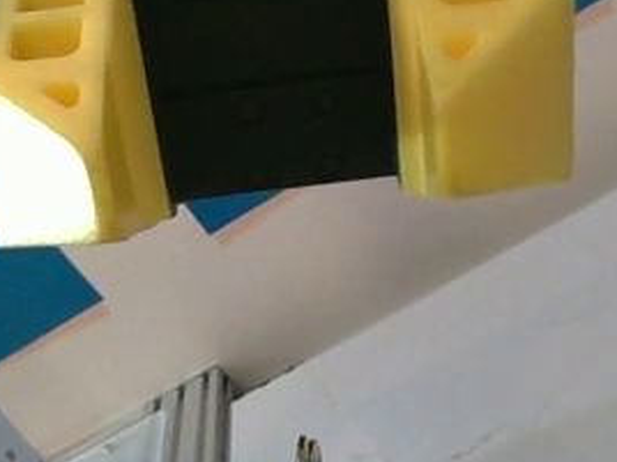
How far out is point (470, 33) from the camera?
12.3 centimetres

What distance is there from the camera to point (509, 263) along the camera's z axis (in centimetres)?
77.3

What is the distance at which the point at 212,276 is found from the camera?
0.860 m

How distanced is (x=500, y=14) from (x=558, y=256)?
64.3cm

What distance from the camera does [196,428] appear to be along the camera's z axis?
840 millimetres

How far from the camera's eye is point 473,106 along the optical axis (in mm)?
118

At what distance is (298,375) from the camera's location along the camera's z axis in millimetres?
820

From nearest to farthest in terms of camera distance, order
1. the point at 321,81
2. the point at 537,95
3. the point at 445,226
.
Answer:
1. the point at 537,95
2. the point at 321,81
3. the point at 445,226

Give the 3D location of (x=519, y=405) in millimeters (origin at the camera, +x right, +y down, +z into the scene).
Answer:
(147, 122, 636)

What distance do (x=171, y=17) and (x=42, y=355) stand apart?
0.770 meters

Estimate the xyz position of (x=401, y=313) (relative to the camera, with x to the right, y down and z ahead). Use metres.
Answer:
(0.082, 0.073, 0.804)

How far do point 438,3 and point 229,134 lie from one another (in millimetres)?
73

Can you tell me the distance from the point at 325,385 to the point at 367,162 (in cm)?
61.2

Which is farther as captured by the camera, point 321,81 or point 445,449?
point 445,449

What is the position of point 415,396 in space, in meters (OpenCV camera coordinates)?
(0.083, 0.128, 0.706)

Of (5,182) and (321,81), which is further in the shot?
(321,81)

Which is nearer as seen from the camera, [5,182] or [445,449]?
[5,182]

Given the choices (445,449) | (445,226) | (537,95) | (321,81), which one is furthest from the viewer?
(445,226)

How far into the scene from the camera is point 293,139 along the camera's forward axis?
0.192 m

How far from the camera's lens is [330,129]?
19.2 centimetres

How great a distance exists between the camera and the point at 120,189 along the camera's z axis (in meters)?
0.123

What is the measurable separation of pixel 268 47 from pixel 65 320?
2.423 ft

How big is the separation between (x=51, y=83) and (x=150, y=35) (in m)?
0.064
